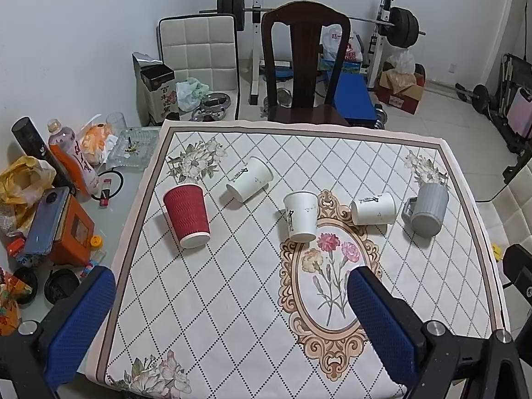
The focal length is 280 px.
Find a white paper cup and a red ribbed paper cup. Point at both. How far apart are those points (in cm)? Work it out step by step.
White paper cup: at (300, 216), depth ≈ 53.4 cm
Red ribbed paper cup: at (187, 216), depth ≈ 53.7 cm
Gap in the image plane ≈ 21.7 cm
Depth gap = 53.7 - 53.4 = 0.3 cm
Straight-line distance = √(gap in the image plane² + depth gap²) = √(21.7² + 0.3²) = 21.7 cm
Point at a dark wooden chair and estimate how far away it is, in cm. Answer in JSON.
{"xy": [303, 66], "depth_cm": 123.4}
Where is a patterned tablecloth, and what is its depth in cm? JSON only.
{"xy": [228, 310], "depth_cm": 48.2}
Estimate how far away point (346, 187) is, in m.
0.64
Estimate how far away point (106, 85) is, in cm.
90.6
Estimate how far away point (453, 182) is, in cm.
62.2
